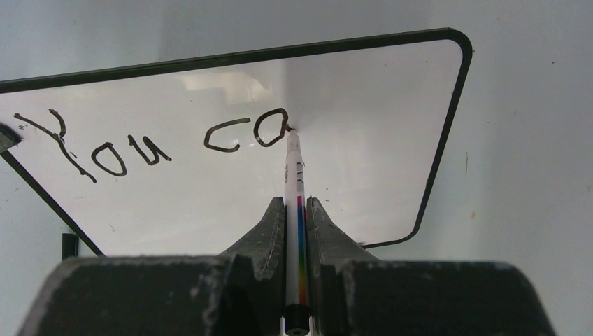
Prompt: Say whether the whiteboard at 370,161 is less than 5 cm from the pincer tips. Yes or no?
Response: No

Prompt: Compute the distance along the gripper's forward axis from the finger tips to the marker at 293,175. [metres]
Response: 0.014 m

